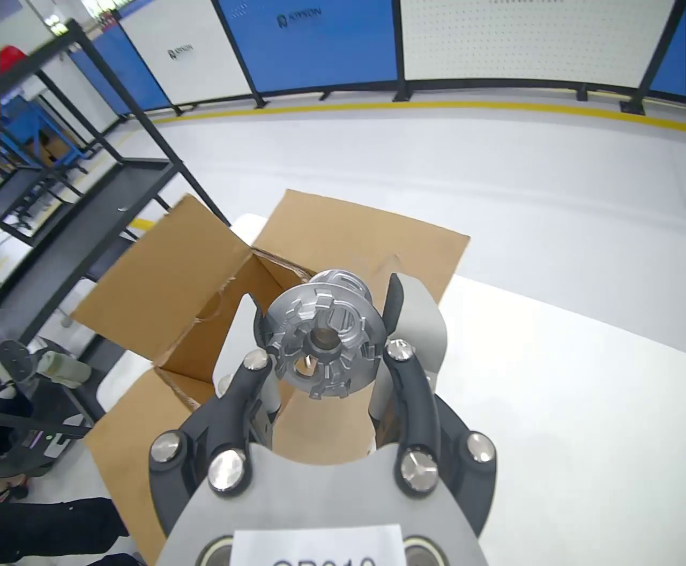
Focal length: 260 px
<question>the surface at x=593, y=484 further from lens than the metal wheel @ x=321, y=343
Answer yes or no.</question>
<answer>Yes.</answer>
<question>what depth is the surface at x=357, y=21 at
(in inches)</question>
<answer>Roughly 63.3 in.</answer>
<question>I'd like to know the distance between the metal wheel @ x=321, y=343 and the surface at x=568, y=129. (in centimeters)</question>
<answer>Somewhere around 215.0 cm.</answer>
